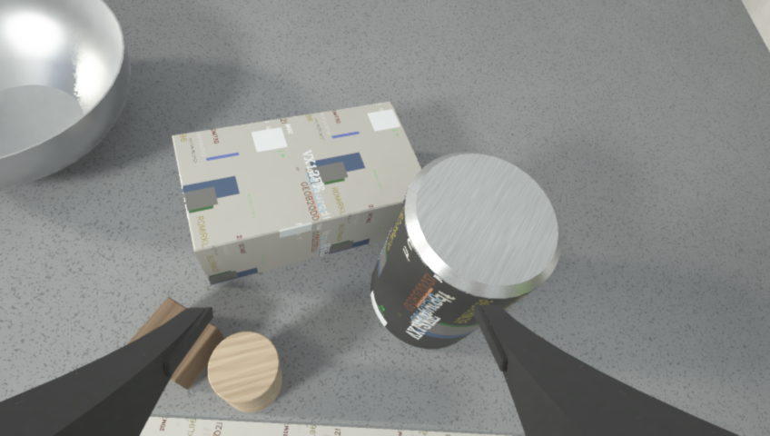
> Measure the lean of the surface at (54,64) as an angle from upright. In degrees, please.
56
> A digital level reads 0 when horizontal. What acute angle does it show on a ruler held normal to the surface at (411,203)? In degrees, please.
47
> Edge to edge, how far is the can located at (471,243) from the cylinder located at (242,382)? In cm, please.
6
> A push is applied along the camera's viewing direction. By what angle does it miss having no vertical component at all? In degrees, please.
60
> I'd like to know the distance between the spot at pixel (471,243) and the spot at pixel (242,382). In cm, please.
12
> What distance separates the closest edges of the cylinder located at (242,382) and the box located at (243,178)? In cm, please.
5
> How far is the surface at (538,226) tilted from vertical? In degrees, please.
90
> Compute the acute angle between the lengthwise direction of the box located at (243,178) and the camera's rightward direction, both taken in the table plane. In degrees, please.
20
